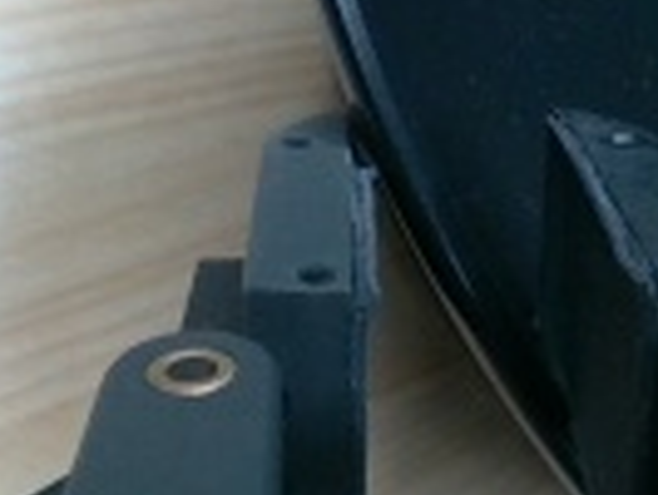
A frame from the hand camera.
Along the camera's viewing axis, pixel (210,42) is 8in out.
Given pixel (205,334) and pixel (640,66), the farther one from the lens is pixel (640,66).
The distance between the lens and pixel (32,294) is 7in.
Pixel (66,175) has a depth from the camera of 7in.
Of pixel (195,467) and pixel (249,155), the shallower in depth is pixel (195,467).
